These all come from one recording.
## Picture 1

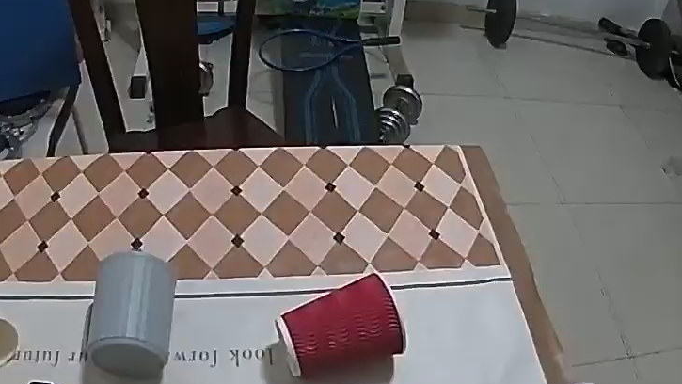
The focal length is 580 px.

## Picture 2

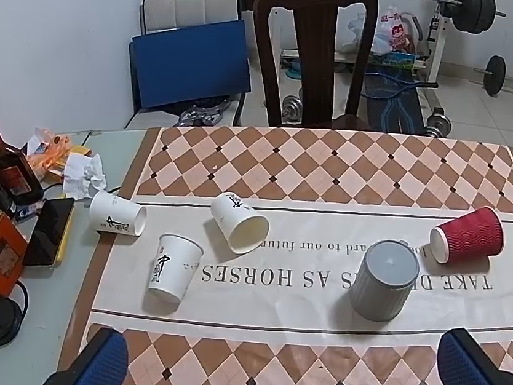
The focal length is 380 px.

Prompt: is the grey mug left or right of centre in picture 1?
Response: Left

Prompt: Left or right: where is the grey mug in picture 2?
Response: Right

